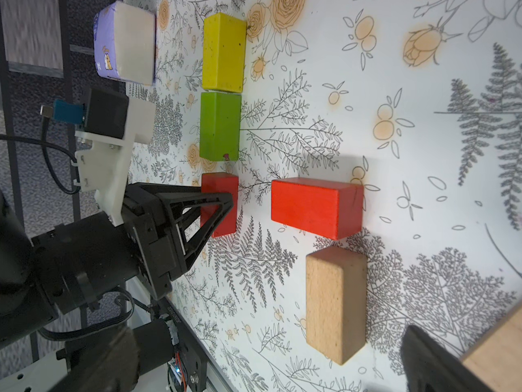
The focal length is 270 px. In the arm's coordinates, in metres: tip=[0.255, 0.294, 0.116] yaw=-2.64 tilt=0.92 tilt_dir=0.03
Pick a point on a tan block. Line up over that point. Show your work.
Tan block: at (335, 265)
Going straight down, the gripper lands at: (401, 265)
Gap right in the image ≈ -0.027 m
Gap up in the image ≈ -0.002 m
Image right, in the arm's axes = (cos(yaw), sin(yaw)) = (cos(-2.64), sin(-2.64)) = (-0.877, -0.481)
Image up, in the arm's axes = (-sin(yaw), cos(yaw)) = (0.481, -0.877)
Move = gap right × image right + gap up × image up = -0.027 × (-0.877, -0.481) + (-0.002) × (0.481, -0.877) = (0.023, 0.015) m
Goal = tip + move = (0.255, 0.294) + (0.023, 0.015) = (0.278, 0.309) m
Length of the move = √(0.023² + 0.015²) = 0.027 m
Lined up before the move (within 0.02 m)? 0.027 ≥ 0.02, so no
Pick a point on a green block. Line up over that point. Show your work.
Green block: at (221, 106)
Going straight down, the gripper lands at: (401, 265)
Gap right in the image ≈ -0.160 m
Gap up in the image ≈ 0.104 m
Image right, in the arm's axes = (cos(yaw), sin(yaw)) = (cos(-2.64), sin(-2.64)) = (-0.877, -0.481)
Image up, in the arm's axes = (-sin(yaw), cos(yaw)) = (0.481, -0.877)
Move = gap right × image right + gap up × image up = -0.160 × (-0.877, -0.481) + 0.104 × (0.481, -0.877) = (0.190, -0.014) m
Goal = tip + move = (0.255, 0.294) + (0.190, -0.014) = (0.445, 0.280) m
Length of the move = √(0.190² + (-0.014)²) = 0.191 m
Lined up before the move (within 0.02 m)? 0.191 ≥ 0.02, so no
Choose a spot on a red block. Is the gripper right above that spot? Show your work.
Red block: at (316, 206)
Going straight down, the gripper lands at: (401, 265)
Gap right in the image ≈ -0.041 m
Gap up in the image ≈ 0.031 m
Image right, in the arm's axes = (cos(yaw), sin(yaw)) = (cos(-2.64), sin(-2.64)) = (-0.877, -0.481)
Image up, in the arm's axes = (-sin(yaw), cos(yaw)) = (0.481, -0.877)
Move = gap right × image right + gap up × image up = -0.041 × (-0.877, -0.481) + 0.031 × (0.481, -0.877) = (0.051, -0.007) m
Goal = tip + move = (0.255, 0.294) + (0.051, -0.007) = (0.306, 0.287) m
Length of the move = √(0.051² + (-0.007)²) = 0.051 m
Lined up (within 0.02 m)? 0.051 ≥ 0.02, so no
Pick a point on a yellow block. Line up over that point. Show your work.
Yellow block: at (221, 70)
Going straight down, the gripper lands at: (401, 265)
Gap right in the image ≈ -0.156 m
Gap up in the image ≈ 0.132 m
Image right, in the arm's axes = (cos(yaw), sin(yaw)) = (cos(-2.64), sin(-2.64)) = (-0.877, -0.481)
Image up, in the arm's axes = (-sin(yaw), cos(yaw)) = (0.481, -0.877)
Move = gap right × image right + gap up × image up = -0.156 × (-0.877, -0.481) + 0.132 × (0.481, -0.877) = (0.200, -0.041) m
Goal = tip + move = (0.255, 0.294) + (0.200, -0.041) = (0.455, 0.253) m
Length of the move = √(0.200² + (-0.041)²) = 0.204 m
Lined up before the move (within 0.02 m)? 0.204 ≥ 0.02, so no
